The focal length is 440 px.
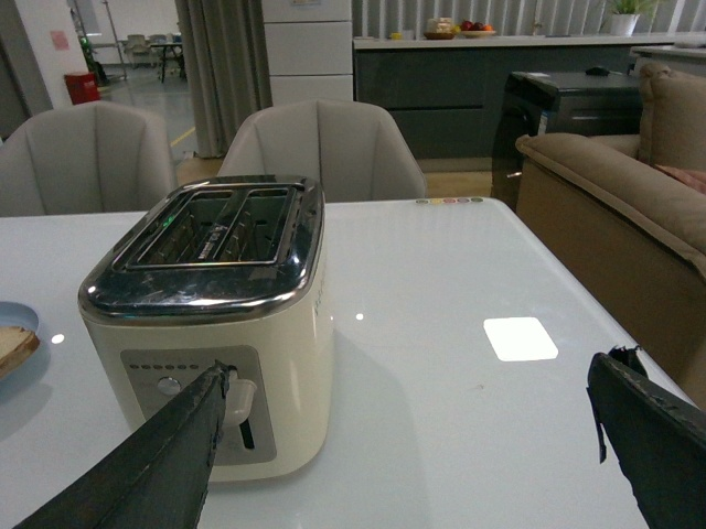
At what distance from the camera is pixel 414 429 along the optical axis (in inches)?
16.05

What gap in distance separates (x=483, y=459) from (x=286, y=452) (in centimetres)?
17.8

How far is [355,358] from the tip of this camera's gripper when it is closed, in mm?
399

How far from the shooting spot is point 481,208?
2.777ft

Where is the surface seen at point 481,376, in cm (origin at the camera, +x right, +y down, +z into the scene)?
(13.5, 11.3, 46.3)

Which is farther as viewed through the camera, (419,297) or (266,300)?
(419,297)

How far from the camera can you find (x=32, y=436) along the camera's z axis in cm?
40.8

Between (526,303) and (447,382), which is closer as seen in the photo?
(447,382)

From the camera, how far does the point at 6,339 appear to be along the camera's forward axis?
18.37 inches

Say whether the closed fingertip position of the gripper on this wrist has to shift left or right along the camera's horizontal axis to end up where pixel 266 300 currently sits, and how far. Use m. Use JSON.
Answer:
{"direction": "left", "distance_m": 0.059}

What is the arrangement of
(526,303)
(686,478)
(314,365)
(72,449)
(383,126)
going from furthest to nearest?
1. (383,126)
2. (526,303)
3. (72,449)
4. (314,365)
5. (686,478)

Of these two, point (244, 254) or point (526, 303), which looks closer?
point (244, 254)

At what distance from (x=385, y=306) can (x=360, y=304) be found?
0.110 ft

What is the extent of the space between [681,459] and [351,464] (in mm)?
337

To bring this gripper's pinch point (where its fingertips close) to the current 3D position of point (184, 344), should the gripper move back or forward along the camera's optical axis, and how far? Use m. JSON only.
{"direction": "forward", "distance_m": 0.152}

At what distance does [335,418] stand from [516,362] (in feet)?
0.690

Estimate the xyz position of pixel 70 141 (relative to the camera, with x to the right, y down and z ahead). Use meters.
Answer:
(-0.669, -0.302, 1.023)

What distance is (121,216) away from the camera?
84.1 centimetres

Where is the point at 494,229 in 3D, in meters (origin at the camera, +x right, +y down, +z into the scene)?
(0.246, -0.070, 0.768)

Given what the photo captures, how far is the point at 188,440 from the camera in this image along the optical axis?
0.263 feet

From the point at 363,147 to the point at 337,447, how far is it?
2.594 ft

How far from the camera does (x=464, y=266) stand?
2.172 ft

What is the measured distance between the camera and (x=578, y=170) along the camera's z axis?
138.2 centimetres

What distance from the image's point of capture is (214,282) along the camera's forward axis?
26.6 cm

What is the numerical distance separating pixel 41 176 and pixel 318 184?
940mm

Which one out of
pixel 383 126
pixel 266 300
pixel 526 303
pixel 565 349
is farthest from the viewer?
pixel 383 126

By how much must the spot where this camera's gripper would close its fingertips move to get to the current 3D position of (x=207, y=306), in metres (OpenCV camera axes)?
(-0.091, -0.001, 0.149)
